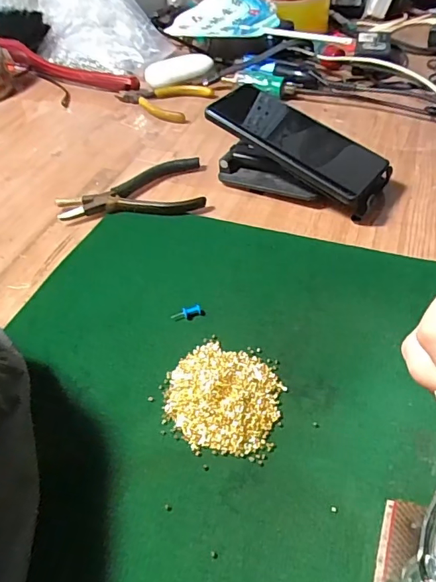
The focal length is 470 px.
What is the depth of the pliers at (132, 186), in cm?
46.0
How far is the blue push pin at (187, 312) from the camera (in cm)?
34.8
